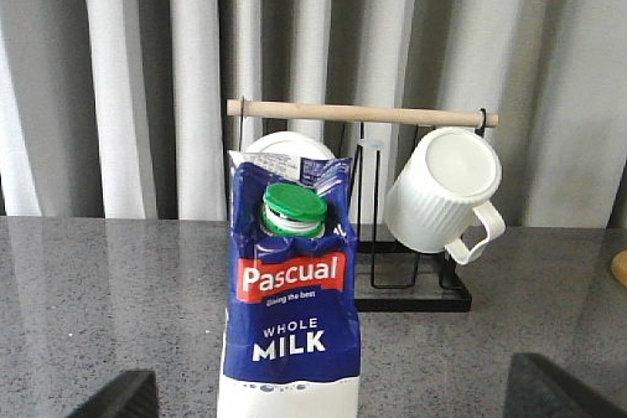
> Does the cup located at (x=445, y=187) measure less than 4 cm from side to side?
[A] No
[B] Yes
A
> Can you tell how far the cup located at (x=445, y=187) is from the camera?
[A] 49.6 cm
[B] 25.9 cm
A
